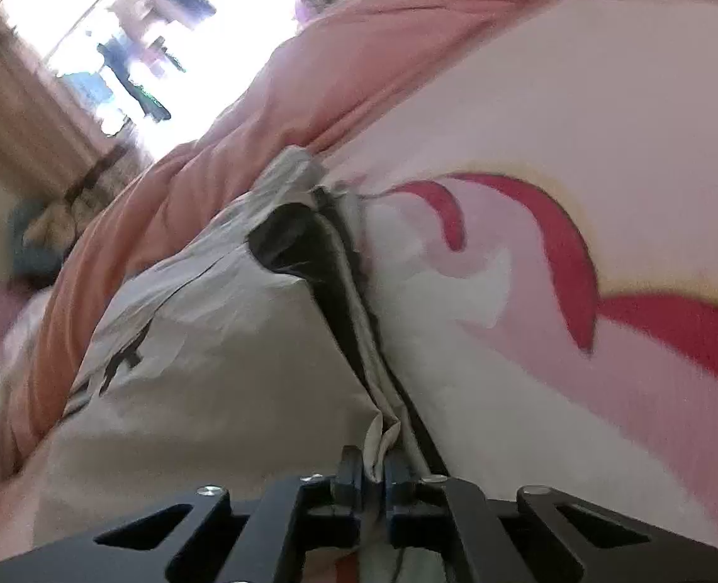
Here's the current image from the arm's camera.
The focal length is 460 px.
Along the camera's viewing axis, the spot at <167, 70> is 105.5 inches out.
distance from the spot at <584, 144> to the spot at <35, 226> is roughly 101.2 inches
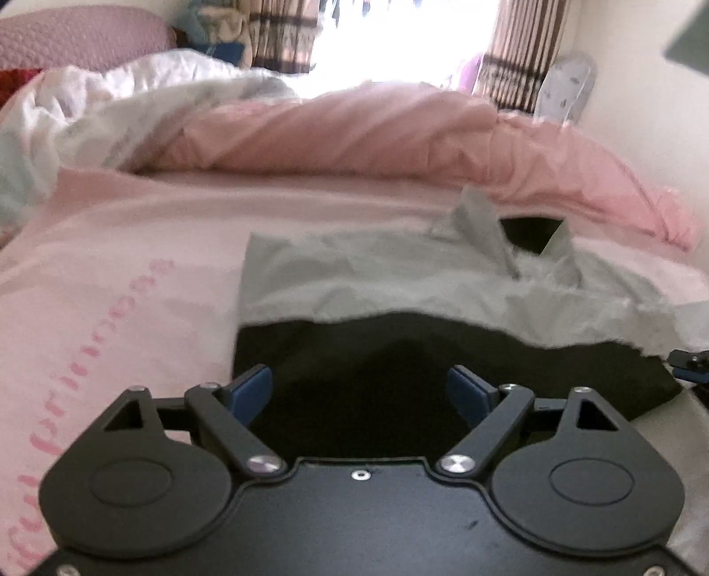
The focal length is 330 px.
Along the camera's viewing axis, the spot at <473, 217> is 10.3 inches out.
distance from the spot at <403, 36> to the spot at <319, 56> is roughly 40.0 inches
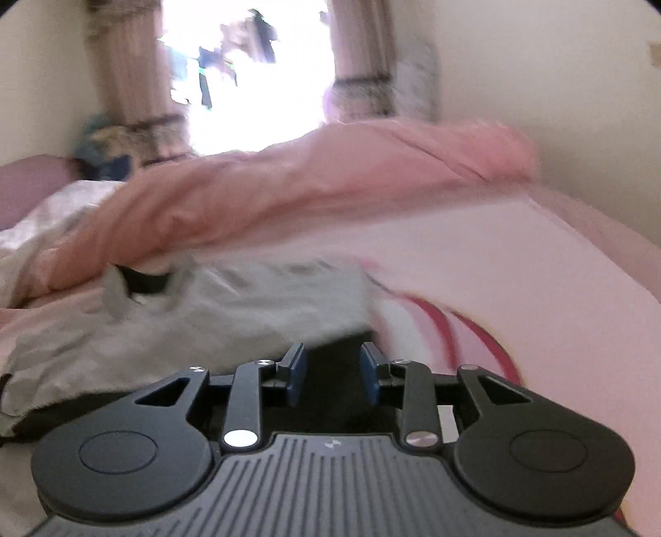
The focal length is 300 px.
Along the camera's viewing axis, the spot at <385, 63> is 71.5 inches out.
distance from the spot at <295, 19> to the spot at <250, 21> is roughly 15.4 inches
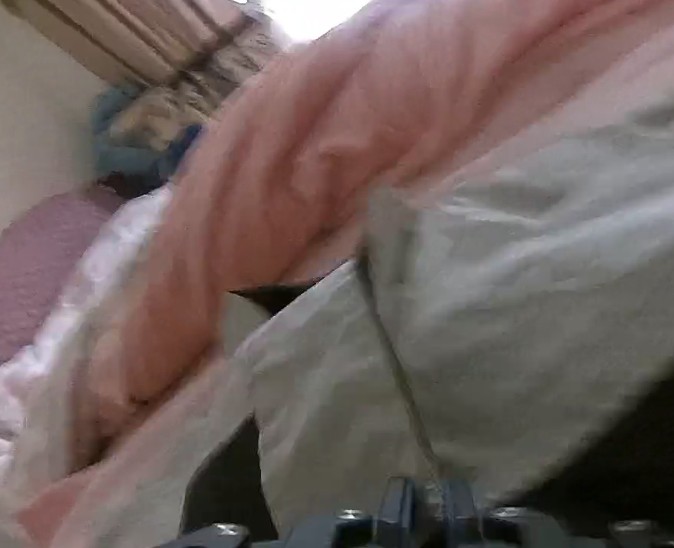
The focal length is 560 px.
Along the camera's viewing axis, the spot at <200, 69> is 82.2 inches out.
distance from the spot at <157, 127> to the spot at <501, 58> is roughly 77.9 inches
